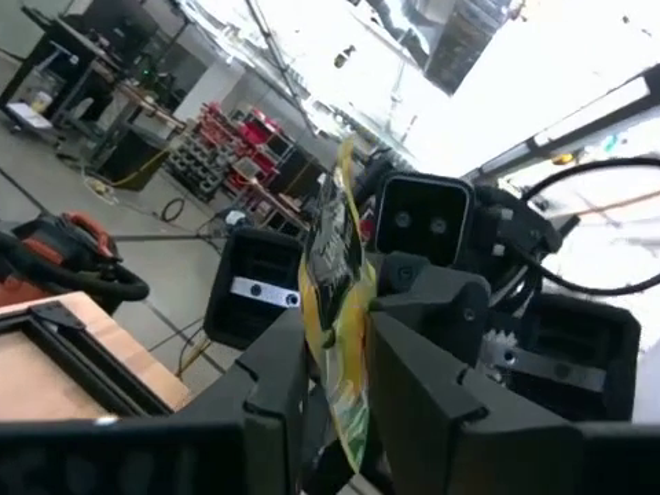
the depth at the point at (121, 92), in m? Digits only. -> 4.32
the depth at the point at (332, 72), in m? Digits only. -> 4.90
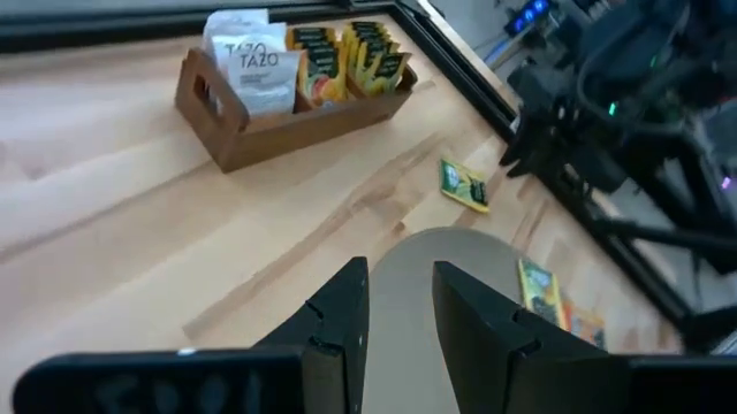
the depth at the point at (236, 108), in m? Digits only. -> 0.27
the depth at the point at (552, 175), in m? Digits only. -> 0.61
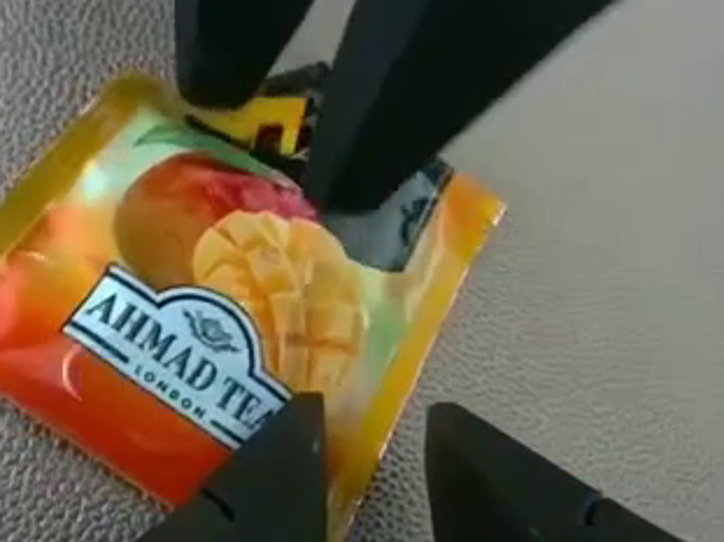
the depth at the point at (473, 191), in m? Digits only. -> 0.14
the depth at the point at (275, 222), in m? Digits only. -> 0.12
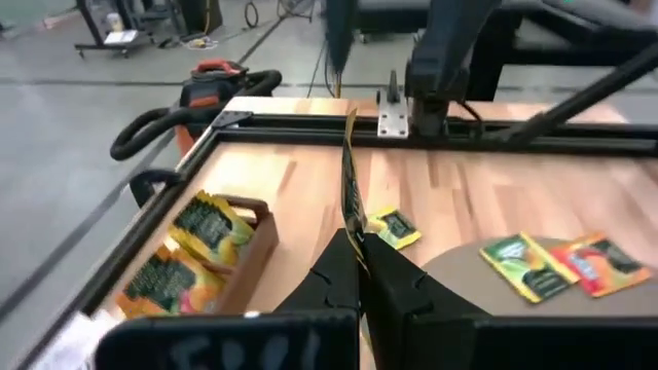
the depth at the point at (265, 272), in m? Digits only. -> 0.38
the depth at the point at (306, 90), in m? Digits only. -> 2.79
